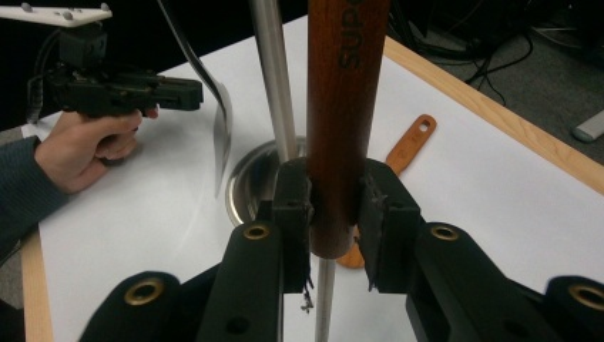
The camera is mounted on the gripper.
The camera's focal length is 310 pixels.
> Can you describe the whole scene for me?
A black gripper is holding a brown wooden handle over a table with a white top and a light wood edge. Shiny metal kitchenware and a flat wooden piece with a hole in its end are also in view. On the left, someone's hand is holding a black handheld device.
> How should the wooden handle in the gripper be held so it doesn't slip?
Grip it firmly from both sides and keep it steady.
> For the point at (346, 106) and point (559, 218), which is farther from the camera? Use a full sentence.
Looking at the point at (346, 106) and point (559, 218), the one further back is point (559, 218).
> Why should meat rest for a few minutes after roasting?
Resting helps the meat keep its juices when it is cut.
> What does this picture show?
It shows a black gripper holding a brown wooden handle above a white tabletop with metal and wooden kitchen items, while a person's hand holds a black device on the left.
> Checking: how far is the point at (346, 106) from point (600, 146)? Use a full sentence.
In the real scene, the point at (346, 106) and point (600, 146) are separated by 149.1 centimeters, point to point.
> Which has the lower depth value, point (272, 245) or point (600, 146)? Use a full sentence.
Comparing point (272, 245) and point (600, 146), the smaller distance from the camera belongs to point (272, 245).
